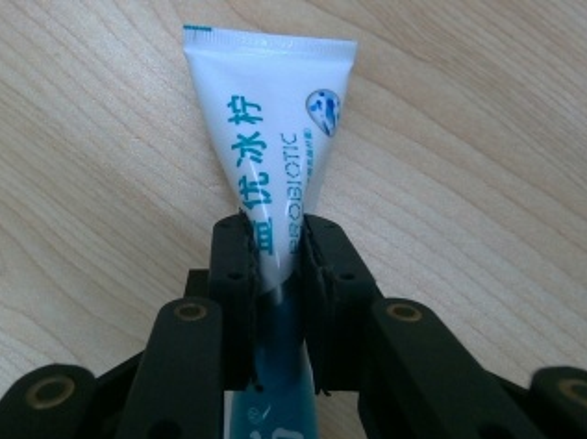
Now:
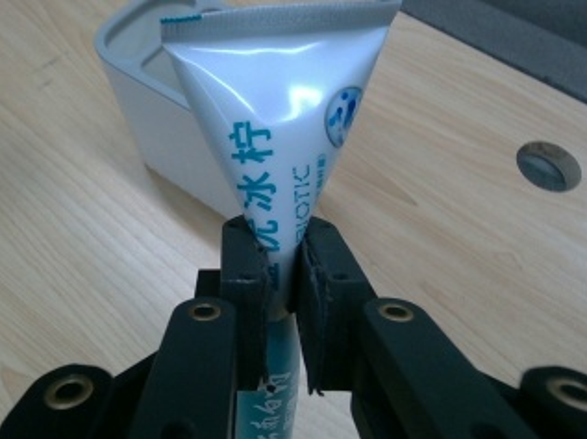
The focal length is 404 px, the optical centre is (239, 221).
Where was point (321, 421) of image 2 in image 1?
[406, 146]
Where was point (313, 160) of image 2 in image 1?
moved
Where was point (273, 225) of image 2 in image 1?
moved
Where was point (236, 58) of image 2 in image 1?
moved
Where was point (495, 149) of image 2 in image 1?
out of view
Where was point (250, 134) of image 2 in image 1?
moved
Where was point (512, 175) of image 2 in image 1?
out of view
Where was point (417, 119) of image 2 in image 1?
out of view
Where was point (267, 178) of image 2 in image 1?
moved
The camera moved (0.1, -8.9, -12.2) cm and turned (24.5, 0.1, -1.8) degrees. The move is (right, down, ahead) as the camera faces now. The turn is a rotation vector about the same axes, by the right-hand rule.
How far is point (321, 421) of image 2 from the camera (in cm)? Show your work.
In image 1: (406, 146)
Lens distortion: small
Without the rotation = (406, 146) rotated by (-24.5, -0.1, 1.8) degrees = (407, 327)
Parallax in y = 327 - 421 = -94 px
Pixels from centre = 327 - 221 = 106 px
Depth = (focal length * move down - pixels from centre * move ahead) / parallax = (404 * (-8.9) - 106 * (-12.2)) / (-94) = (-3595.6 - (-1293.2)) / (-94) = -2302.4 / (-94) = 24.5 cm
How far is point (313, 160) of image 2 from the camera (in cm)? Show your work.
In image 1: it moved, so can't triangulate
Estimated depth: about 8.2 cm
